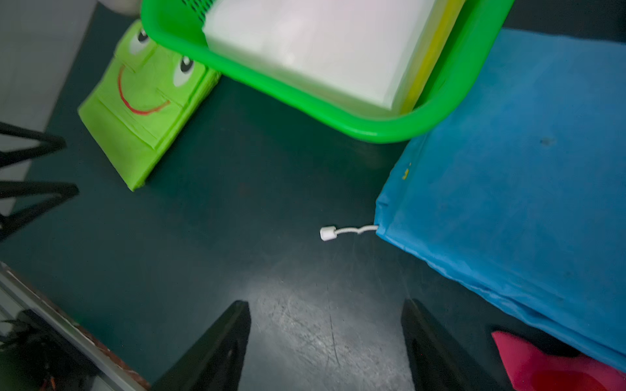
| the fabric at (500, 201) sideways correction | Right: 0.16 meters |
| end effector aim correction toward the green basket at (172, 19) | Left: 0.18 meters, then up: 0.14 meters |
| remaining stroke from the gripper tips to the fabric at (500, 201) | 0.11 meters |
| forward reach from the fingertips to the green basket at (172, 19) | 0.26 meters |
